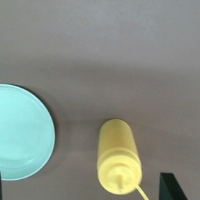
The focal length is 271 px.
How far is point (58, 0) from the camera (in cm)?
50.4
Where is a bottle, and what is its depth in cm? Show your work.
Location: (118, 157)
Opposite edges: (104, 189), (142, 175)
Apparent size = sqrt((142 - 104)**2 + (189 - 175)**2) = 40 px
Physical size ~ 5.6 cm
Distance = focal length * physical size / apparent size = 271 * 5.6 / 40 = 37.9 cm
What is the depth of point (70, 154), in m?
0.553
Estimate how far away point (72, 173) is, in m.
0.560
